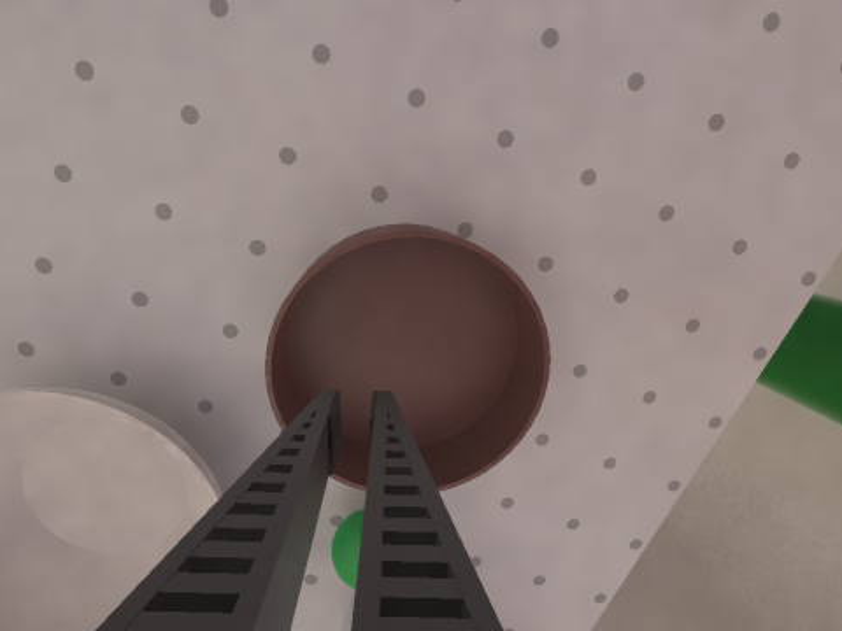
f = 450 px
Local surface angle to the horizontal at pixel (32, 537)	36 degrees
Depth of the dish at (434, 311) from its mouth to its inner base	3.6cm
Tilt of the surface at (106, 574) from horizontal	38 degrees
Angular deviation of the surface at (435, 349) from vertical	90 degrees
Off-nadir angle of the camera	17 degrees
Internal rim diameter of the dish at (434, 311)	11.9cm
